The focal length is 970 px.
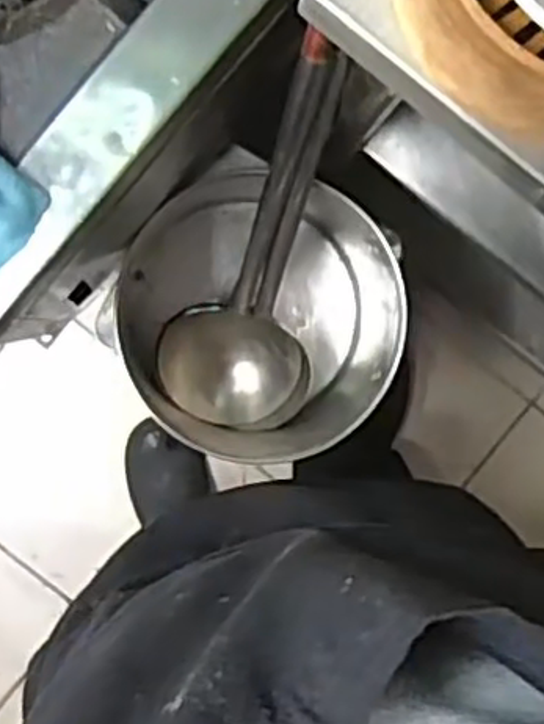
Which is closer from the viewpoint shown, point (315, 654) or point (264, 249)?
point (315, 654)

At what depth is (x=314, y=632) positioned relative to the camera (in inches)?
11.07

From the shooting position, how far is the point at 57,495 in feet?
4.445

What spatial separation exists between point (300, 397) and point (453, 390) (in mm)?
484

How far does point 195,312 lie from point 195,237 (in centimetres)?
8.1

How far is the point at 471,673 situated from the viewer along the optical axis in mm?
311

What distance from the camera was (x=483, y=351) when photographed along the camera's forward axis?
135.1 cm

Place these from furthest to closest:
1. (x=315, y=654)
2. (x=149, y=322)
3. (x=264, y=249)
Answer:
1. (x=149, y=322)
2. (x=264, y=249)
3. (x=315, y=654)

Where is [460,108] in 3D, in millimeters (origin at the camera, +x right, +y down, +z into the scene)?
(86, -116, 447)

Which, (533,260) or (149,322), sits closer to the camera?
(533,260)

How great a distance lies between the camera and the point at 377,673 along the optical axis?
0.255 metres

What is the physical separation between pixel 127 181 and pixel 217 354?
1.181 ft

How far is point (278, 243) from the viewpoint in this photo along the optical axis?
796mm

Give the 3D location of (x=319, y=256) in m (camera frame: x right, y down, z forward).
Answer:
(0.046, -0.105, 0.963)

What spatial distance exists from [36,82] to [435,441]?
0.917m

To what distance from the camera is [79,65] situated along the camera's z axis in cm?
56.2

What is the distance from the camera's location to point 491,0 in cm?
40.9

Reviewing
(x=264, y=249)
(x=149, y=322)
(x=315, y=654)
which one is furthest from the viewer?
(x=149, y=322)

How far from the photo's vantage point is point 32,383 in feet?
4.324

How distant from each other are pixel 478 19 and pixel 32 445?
3.488 ft

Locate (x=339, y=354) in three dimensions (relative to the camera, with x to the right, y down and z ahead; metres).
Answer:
(0.066, -0.007, 0.960)

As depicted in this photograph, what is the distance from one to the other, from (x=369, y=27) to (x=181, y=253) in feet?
1.663
